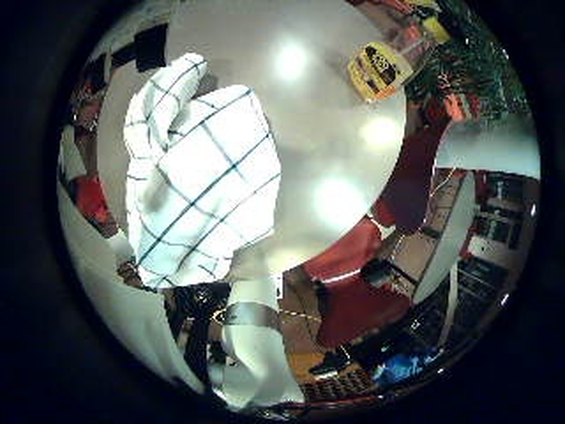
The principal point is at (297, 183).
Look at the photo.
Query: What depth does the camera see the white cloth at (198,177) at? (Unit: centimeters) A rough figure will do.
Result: Around 11 cm.
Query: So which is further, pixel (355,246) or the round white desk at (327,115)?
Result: The farther one is pixel (355,246).
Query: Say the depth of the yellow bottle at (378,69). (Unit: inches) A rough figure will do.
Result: I'd say 6 in.
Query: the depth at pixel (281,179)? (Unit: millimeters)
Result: I'd estimate 202 mm.
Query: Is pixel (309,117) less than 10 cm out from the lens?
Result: no
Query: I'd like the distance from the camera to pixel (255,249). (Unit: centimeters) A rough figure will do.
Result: The depth is 20 cm.
